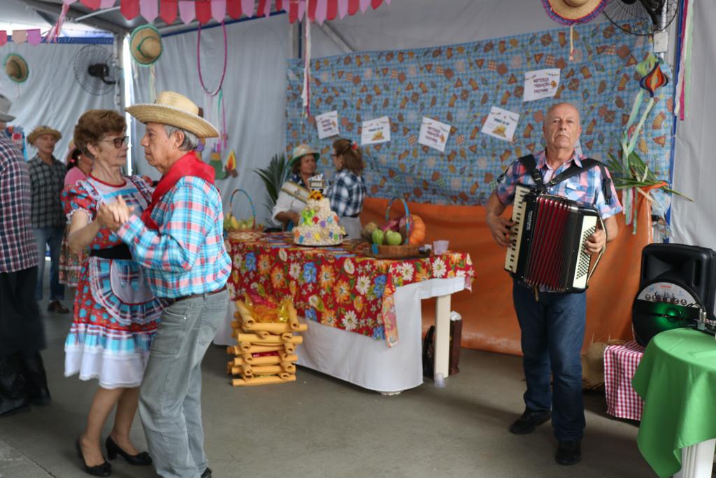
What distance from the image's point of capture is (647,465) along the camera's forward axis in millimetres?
3152

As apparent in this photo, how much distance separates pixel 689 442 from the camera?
87.9 inches

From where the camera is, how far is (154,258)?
2.27 m

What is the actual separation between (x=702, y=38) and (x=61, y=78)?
26.7 feet

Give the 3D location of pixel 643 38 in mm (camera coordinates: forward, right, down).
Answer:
(4289, 1863, -1309)

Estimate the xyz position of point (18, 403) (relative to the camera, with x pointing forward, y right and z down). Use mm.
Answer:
(3760, -1941, 940)

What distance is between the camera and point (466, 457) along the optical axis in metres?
3.24

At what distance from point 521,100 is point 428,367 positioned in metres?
2.13

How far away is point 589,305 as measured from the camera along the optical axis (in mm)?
4570

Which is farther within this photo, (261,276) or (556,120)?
(261,276)

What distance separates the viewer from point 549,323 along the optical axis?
3199 mm

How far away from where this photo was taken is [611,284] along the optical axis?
447 cm

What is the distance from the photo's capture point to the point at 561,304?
311 cm

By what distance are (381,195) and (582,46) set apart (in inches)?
82.4

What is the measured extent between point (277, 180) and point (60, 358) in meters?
2.79

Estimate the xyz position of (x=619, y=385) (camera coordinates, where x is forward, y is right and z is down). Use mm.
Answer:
(3637, 1448, 812)

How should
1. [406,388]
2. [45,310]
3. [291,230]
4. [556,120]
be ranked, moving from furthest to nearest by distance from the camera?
1. [45,310]
2. [291,230]
3. [406,388]
4. [556,120]

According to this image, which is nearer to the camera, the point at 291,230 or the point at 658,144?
the point at 658,144

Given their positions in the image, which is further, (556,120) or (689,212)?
(689,212)

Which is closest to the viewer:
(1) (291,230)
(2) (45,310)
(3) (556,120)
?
(3) (556,120)

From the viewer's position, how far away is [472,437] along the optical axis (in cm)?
346

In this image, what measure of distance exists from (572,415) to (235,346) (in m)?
2.15

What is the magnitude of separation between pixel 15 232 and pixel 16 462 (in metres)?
1.19
